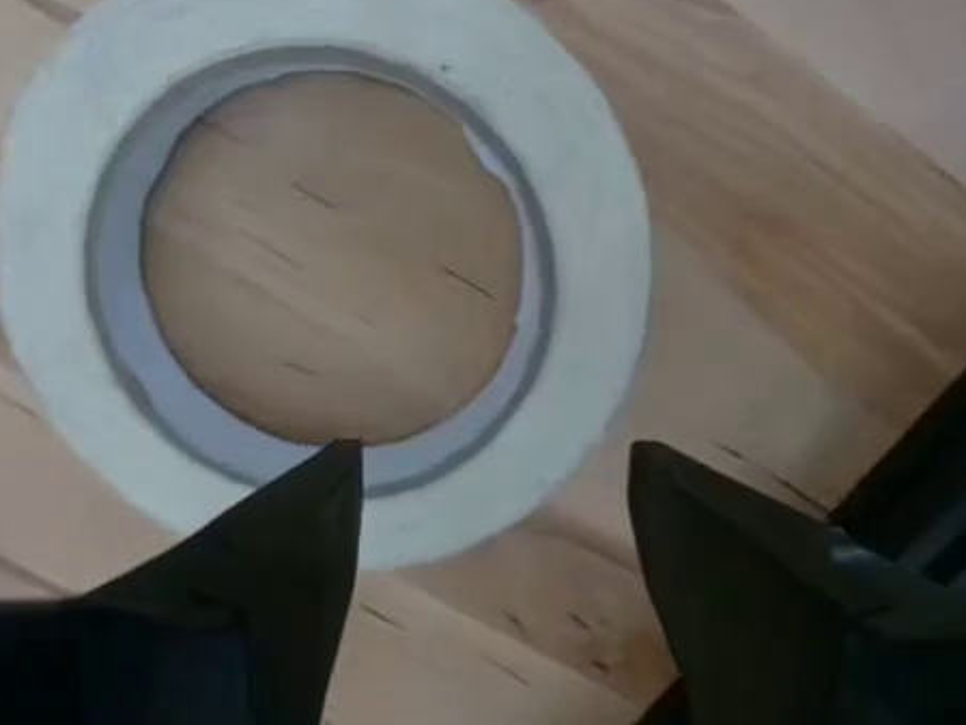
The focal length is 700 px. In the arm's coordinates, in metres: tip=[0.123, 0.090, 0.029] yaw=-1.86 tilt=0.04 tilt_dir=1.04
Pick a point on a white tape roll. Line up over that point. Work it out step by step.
White tape roll: at (235, 18)
Spot straight below the gripper: (487, 361)
Gap right in the image ≈ -0.044 m
Gap up in the image ≈ 0.066 m
Image right, in the arm's axes = (cos(yaw), sin(yaw)) = (cos(-1.86), sin(-1.86)) = (-0.285, -0.958)
Image up, in the arm's axes = (-sin(yaw), cos(yaw)) = (0.958, -0.285)
Move = gap right × image right + gap up × image up = -0.044 × (-0.285, -0.958) + 0.066 × (0.958, -0.285) = (0.076, 0.023) m
Target = tip + move = (0.123, 0.090) + (0.076, 0.023) = (0.199, 0.113) m
Length of the move = √(0.076² + 0.023²) = 0.079 m
Lined up before the move (within 0.02 m)? 0.079 ≥ 0.02, so no
